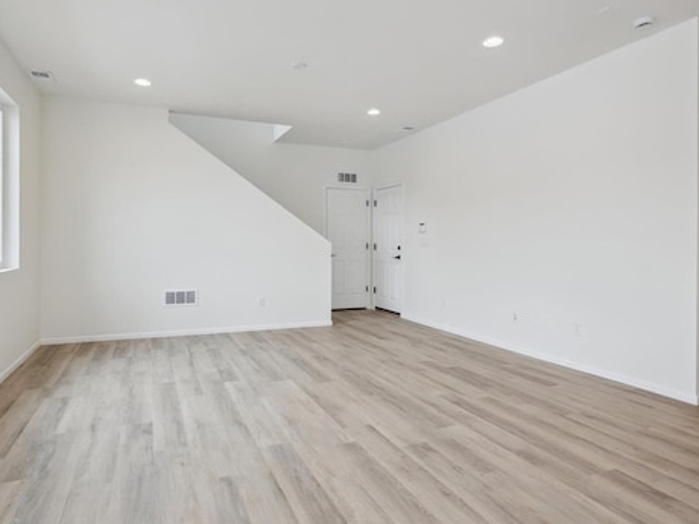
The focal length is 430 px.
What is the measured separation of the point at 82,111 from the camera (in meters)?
4.77

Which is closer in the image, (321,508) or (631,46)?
(321,508)

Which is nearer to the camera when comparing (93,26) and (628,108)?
(93,26)

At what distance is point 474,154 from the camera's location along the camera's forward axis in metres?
5.33

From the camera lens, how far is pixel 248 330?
5675 millimetres

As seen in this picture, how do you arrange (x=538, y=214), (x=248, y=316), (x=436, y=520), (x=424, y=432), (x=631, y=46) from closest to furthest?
(x=436, y=520)
(x=424, y=432)
(x=631, y=46)
(x=538, y=214)
(x=248, y=316)

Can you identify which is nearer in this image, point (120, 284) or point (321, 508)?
point (321, 508)

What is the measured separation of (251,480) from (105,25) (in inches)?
130

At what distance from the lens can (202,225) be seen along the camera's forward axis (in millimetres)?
5394

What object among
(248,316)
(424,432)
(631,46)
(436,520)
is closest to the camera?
(436,520)

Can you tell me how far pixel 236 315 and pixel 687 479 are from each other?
15.1ft

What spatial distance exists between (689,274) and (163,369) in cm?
435

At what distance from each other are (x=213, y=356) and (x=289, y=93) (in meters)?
2.94

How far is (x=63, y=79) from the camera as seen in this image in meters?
4.12

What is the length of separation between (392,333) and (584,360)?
87.1 inches

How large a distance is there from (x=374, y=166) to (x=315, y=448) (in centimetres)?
589

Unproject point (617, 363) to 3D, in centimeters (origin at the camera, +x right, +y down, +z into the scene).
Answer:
(224, 85, 384)

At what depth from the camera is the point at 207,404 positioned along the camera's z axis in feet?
10.1

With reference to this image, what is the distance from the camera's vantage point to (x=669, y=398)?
347 centimetres

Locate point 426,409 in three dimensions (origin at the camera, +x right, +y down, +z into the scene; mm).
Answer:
(524, 1029, 3114)

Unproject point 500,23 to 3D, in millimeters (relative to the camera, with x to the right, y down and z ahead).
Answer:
(1112, -1779, 3209)

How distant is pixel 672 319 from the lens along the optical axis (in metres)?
3.47

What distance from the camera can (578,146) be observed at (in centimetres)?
411
